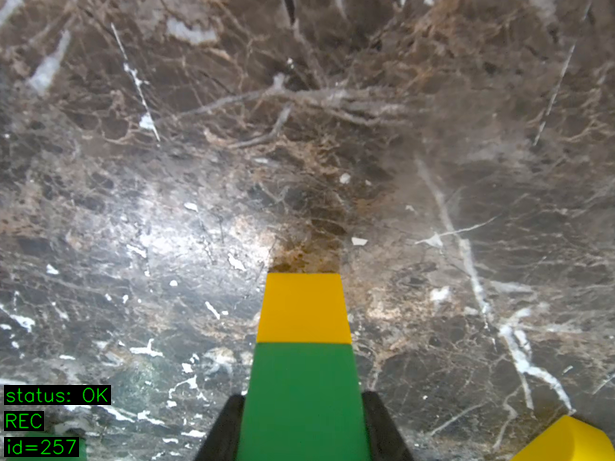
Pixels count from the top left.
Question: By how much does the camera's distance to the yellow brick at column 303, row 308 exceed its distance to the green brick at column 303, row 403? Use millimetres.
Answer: 34mm

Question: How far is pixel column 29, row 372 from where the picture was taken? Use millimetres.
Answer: 160mm

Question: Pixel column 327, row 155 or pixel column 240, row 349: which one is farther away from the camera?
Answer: pixel column 240, row 349

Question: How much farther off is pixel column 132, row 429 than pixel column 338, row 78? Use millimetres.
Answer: 73mm

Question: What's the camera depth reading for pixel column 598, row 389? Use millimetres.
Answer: 172mm

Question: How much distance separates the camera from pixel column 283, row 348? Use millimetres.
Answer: 101mm

